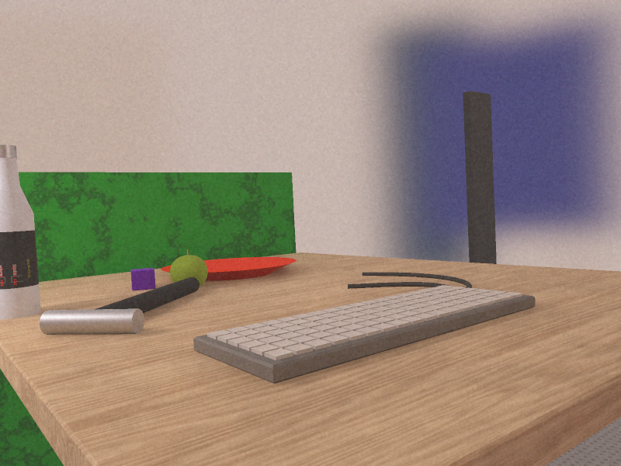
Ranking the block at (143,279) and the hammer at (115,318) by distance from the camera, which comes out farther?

block

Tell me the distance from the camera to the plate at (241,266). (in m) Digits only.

1.151

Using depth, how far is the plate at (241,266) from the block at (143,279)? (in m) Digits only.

0.280

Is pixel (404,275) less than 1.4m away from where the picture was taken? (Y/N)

Y

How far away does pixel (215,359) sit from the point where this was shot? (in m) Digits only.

0.450

